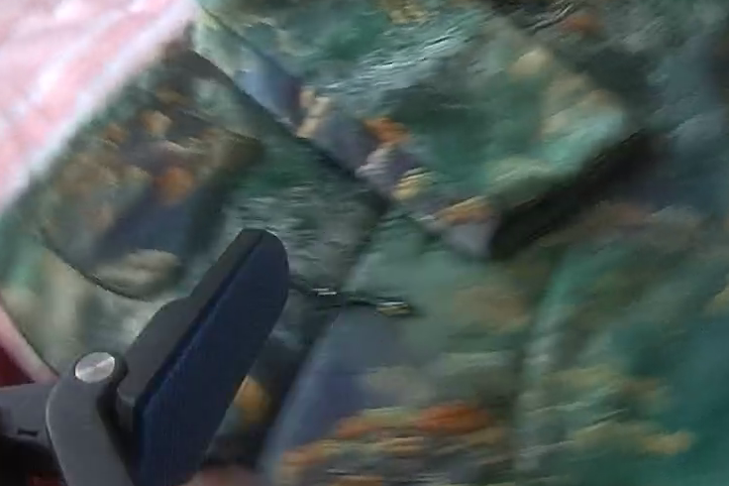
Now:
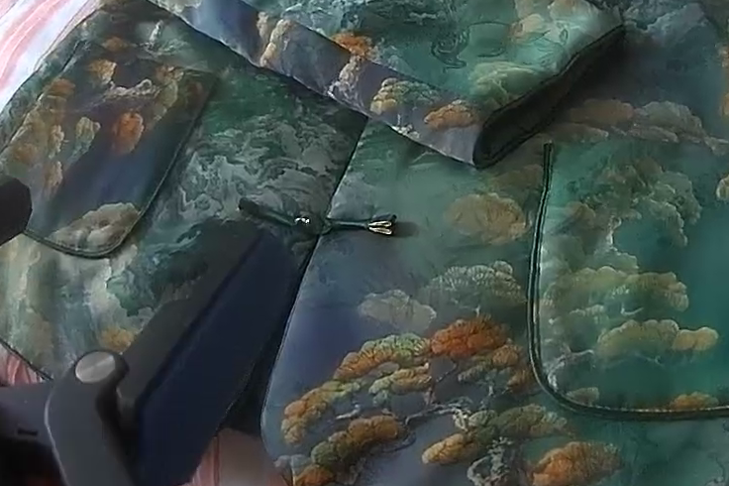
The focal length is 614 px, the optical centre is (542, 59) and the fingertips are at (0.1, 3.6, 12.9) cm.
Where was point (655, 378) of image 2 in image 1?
[622, 474]
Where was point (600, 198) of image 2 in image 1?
[598, 302]
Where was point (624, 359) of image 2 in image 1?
[597, 454]
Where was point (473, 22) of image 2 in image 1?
[503, 116]
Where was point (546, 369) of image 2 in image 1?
[524, 454]
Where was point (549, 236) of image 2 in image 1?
[545, 333]
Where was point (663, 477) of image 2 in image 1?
out of view
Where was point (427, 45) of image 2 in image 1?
[457, 135]
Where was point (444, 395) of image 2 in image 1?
[428, 465]
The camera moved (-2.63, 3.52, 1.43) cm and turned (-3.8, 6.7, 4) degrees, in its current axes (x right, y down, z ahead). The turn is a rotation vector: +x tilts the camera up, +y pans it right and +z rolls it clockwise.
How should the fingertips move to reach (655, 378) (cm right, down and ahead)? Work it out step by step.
Same point in image 1: (622, 474)
Lens distortion: too large to triangulate
Depth ≈ 22.6 cm
Right of the camera ≈ 4.7 cm
Down from the camera ≈ 13.2 cm
From the fingertips = (right, down, depth) - fingertips = (4.7, 13.2, 22.6) - (0.1, 3.6, 12.9) = (4.6, 9.6, 9.7) cm
Would the fingertips close on that exact spot? no
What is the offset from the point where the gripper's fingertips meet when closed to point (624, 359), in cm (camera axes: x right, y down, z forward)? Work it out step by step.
Same point in image 1: (597, 454)
Lens distortion: too large to triangulate
Depth ≈ 23.2 cm
Right of the camera ≈ 3.4 cm
Down from the camera ≈ 12.5 cm
From the fingertips = (right, down, depth) - fingertips = (3.4, 12.5, 23.2) - (0.1, 3.6, 12.9) = (3.3, 8.9, 10.3) cm
Would the fingertips close on that exact spot? no
